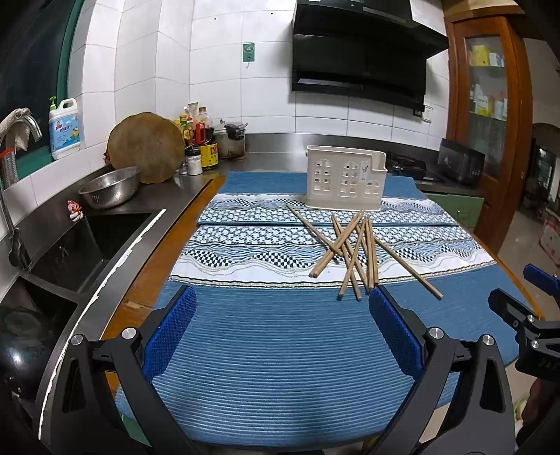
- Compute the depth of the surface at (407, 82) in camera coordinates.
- 96.8 cm
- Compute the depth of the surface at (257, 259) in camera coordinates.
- 35.1 cm
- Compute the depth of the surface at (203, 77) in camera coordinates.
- 102.0 cm
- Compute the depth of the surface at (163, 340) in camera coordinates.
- 6.9 cm
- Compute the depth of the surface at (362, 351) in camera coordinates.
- 20.5 cm
